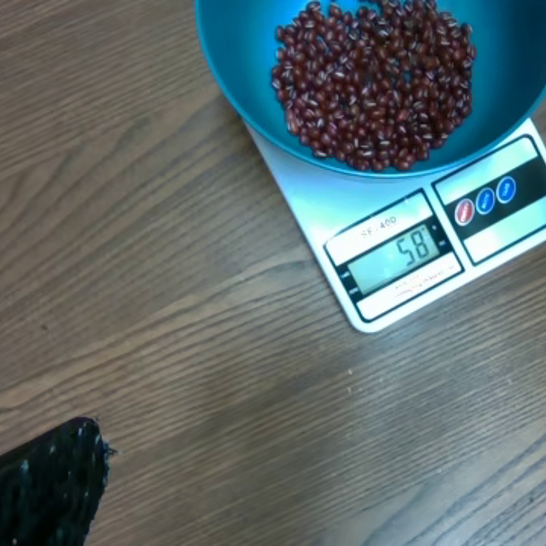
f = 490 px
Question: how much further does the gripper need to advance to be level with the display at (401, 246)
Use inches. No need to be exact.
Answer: 8 inches

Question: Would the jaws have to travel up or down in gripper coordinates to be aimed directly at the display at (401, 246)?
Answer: down

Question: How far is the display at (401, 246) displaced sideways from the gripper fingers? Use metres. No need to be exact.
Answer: right 0.03 metres

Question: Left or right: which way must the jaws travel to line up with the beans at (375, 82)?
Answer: right

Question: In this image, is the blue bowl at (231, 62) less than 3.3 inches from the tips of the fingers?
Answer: no

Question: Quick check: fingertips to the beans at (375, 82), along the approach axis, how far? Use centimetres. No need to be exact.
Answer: 22 centimetres

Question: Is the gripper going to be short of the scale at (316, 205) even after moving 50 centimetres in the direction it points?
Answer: no

